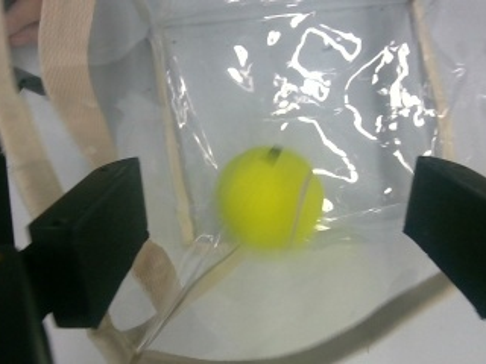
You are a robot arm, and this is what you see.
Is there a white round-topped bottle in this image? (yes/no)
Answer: No.
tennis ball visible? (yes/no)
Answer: Yes.
